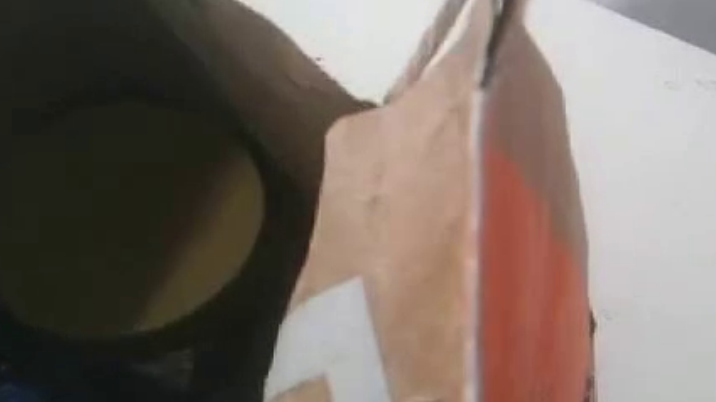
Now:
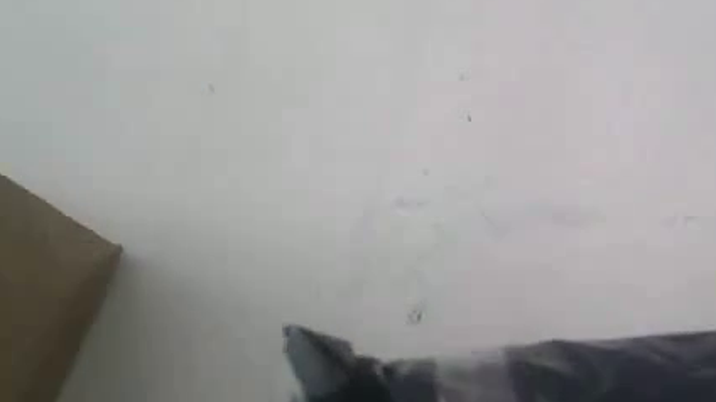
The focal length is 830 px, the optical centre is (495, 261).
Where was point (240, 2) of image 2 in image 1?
[630, 243]
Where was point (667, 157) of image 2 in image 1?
out of view
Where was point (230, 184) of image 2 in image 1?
out of view
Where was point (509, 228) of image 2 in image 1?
out of view
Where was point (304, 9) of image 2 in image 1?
[680, 262]
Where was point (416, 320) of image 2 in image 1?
out of view
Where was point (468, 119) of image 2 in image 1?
out of view
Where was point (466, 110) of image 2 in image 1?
out of view
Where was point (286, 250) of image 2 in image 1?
out of view
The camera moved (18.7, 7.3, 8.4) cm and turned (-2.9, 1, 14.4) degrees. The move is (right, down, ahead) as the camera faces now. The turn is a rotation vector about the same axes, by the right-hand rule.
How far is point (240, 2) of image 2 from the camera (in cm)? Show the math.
In image 1: (630, 243)
Lens distortion: small
With the camera's turn undone = (630, 243) rotated by (2.9, -1, -14.4) degrees = (602, 170)
Disparity in x = 602 − 240 = 362 px
Pixels from centre = 602 − 495 = 107 px
Depth = (focal length × move right − pixels from centre × move ahead) ÷ disparity = (830 × 18.7 − 107 × 8.4) ÷ 362 = (15521 − 898.8) ÷ 362 = 14622.2 ÷ 362 = 40.4 cm
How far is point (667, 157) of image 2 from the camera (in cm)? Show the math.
In image 1: out of view, so can't triangulate
Depth by eye ≈ 37.6 cm
